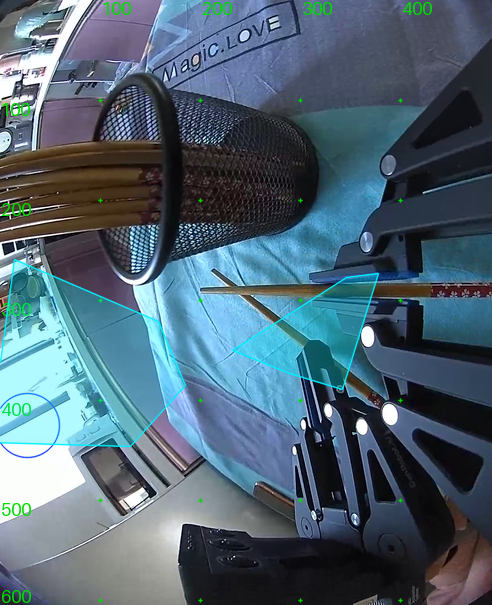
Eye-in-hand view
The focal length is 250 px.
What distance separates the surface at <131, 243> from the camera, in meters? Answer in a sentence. The range from the camera to the surface at <131, 243> is 0.11 metres.
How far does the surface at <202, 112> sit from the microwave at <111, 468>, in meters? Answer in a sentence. Between the microwave at <111, 468> and the surface at <202, 112>, the distance is 0.95 metres.
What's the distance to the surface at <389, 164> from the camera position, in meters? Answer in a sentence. Along the camera's viewing axis, the surface at <389, 164> is 0.06 metres out.
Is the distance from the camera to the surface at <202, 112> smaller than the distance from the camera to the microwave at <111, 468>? Yes.
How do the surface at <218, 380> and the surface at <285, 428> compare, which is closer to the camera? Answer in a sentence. Checking the surface at <218, 380> against the surface at <285, 428>, the one with less depth is the surface at <285, 428>.
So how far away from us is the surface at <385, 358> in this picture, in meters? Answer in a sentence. From the lens, the surface at <385, 358> is about 0.07 metres away.
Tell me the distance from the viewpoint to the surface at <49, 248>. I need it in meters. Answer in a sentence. The surface at <49, 248> has a depth from the camera of 1.60 metres.
